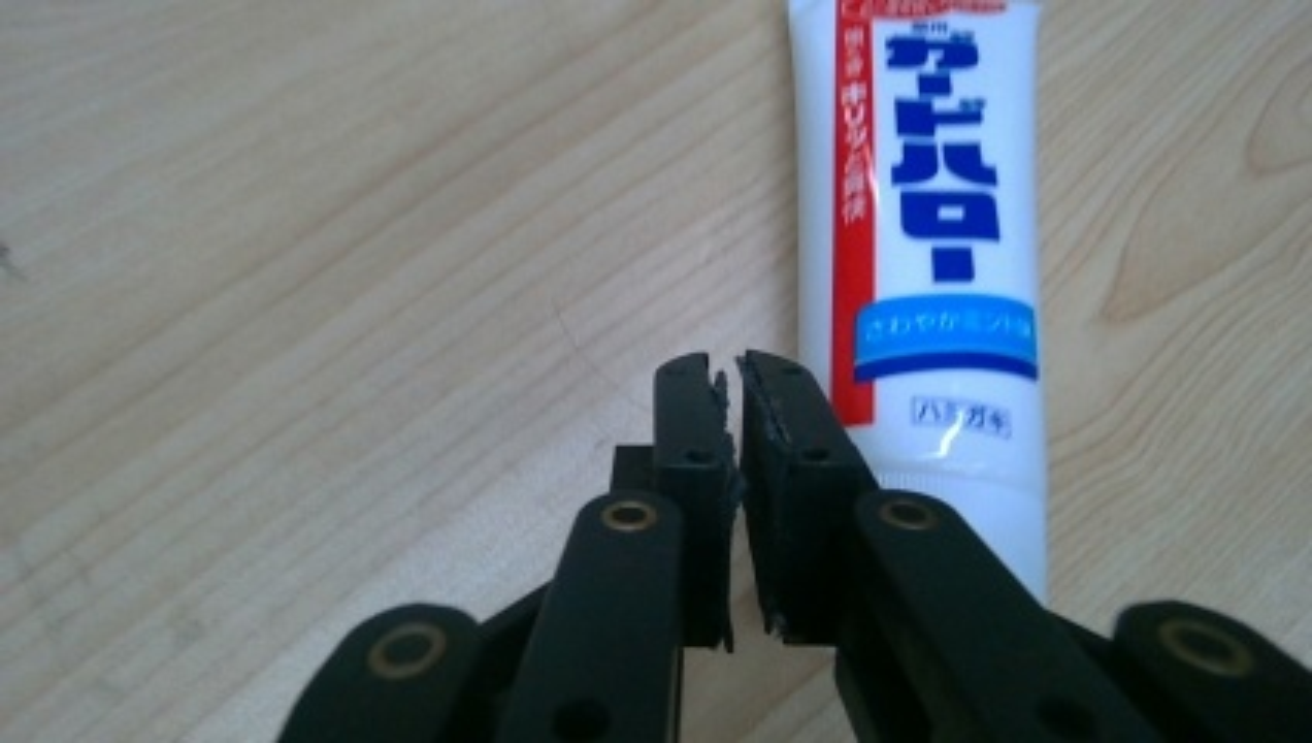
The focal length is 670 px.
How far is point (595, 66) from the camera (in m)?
0.168
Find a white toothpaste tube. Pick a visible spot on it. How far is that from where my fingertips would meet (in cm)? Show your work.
Where the fingertips would meet: pixel (717, 410), depth ≈ 11.2 cm
White toothpaste tube: pixel (914, 69), depth ≈ 13.9 cm
Forward = object depth - fingertip depth = 13.9 - 11.2 = 2.7 cm
Right of the fingertips ≈ 4.4 cm
Down from the fingertips ≈ -6.9 cm
Distance = √(forward² + right² + down²) = √(2.7² + 4.4² + (-6.9)²) = 8.6 cm
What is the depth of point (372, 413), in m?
0.140
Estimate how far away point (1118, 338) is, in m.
0.144
